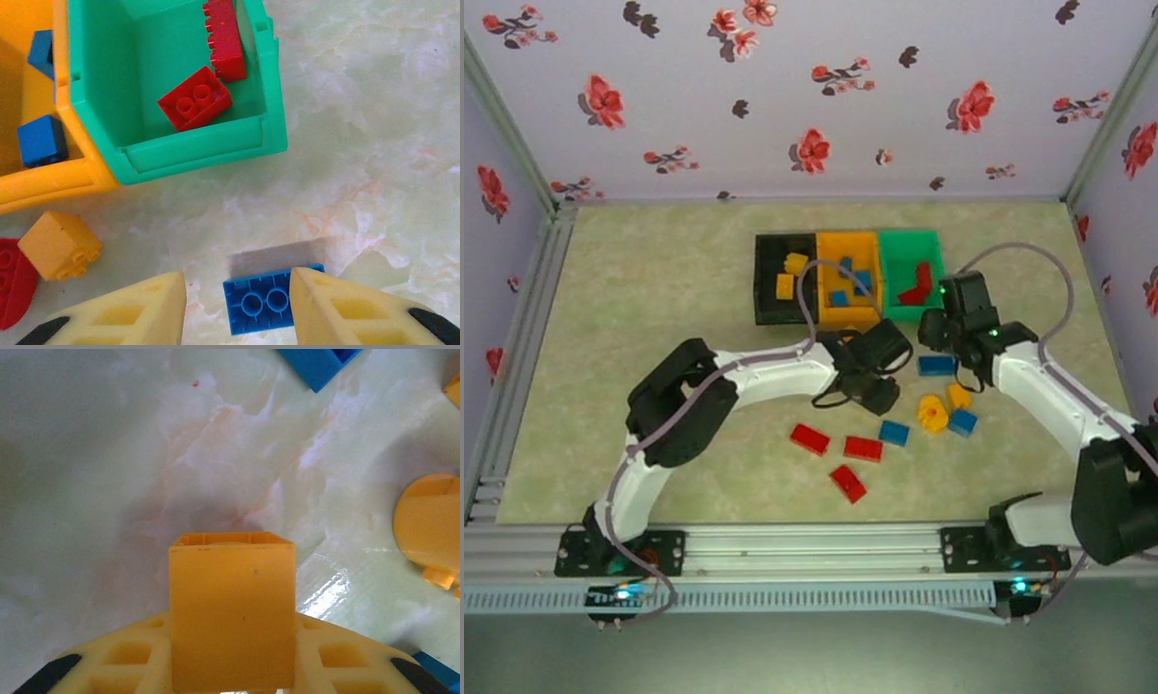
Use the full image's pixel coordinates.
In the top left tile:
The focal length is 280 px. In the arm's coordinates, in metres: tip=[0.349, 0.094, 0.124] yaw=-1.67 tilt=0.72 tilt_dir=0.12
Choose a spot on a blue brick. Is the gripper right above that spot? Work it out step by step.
Blue brick: pixel (260, 309)
Where the gripper would land: (266, 265)
Gap right in the picture ≈ -0.003 m
Gap up in the picture ≈ -0.025 m
Picture right, in the arm's axes = (cos(yaw), sin(yaw)) = (cos(-1.67), sin(-1.67)) = (-0.099, -0.995)
Picture up, in the arm's axes = (-sin(yaw), cos(yaw)) = (0.995, -0.099)
Move = gap right * picture right + gap up * picture up = -0.003 * (-0.099, -0.995) + (-0.025) * (0.995, -0.099) = (-0.025, 0.005) m
Goal = tip + move = (0.349, 0.094) + (-0.025, 0.005) = (0.324, 0.099) m
Length of the move = sqrt((-0.025)^2 + 0.005^2) = 0.025 m
Lined up (within 0.02 m)? 0.025 >= 0.02, so no
